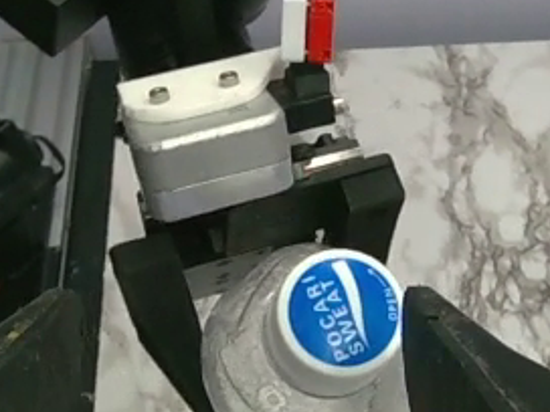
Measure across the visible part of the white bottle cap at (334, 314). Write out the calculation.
Physical span ≈ 3.2 cm
Edge pixels: (334, 249), (334, 394)
Span in the image = 394 − 249 = 145 px
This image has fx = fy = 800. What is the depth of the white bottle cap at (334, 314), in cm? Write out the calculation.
Depth = focal length × physical span ÷ span in the image = 800 × 3.2 ÷ 145 = 17.7 cm
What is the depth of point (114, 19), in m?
0.329
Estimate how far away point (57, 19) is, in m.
0.318
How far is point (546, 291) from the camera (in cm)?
65.1
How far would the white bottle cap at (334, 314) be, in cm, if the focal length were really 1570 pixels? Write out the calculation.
Depth = focal length × physical span ÷ span in the image = 1570 × 3.2 ÷ 145 = 34.6 cm
